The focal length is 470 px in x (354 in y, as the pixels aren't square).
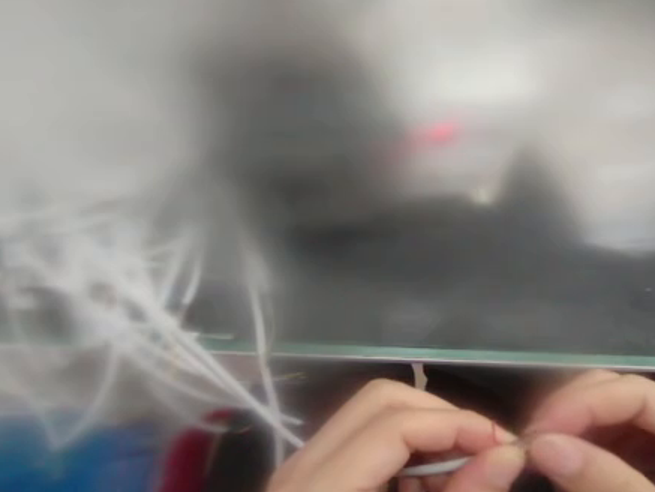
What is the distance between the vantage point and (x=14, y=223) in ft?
1.017

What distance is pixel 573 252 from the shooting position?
0.966ft

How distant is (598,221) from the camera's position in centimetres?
30.3

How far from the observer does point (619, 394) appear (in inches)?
5.93

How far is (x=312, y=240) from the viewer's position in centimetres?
30.6

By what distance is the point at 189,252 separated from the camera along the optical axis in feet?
1.009

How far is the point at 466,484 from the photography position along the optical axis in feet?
0.482

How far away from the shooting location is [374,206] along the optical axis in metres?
0.313

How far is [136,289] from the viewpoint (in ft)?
0.964
